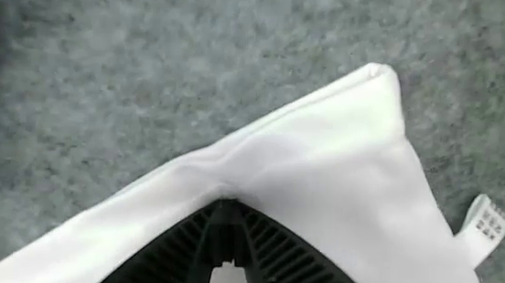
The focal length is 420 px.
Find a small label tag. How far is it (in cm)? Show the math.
Location: (484, 222)
Edge pixels: (465, 242), (500, 208)
Size in pixels = sqrt((500 - 465)^2 + (242 - 208)^2) = 49 px
True size ≈ 1.4 cm
Depth = focal length * true size / size in pixels = 420 * 1.4 / 49 = 12.0 cm
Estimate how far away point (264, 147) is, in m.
0.110
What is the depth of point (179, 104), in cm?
10.7
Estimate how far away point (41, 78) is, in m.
0.104
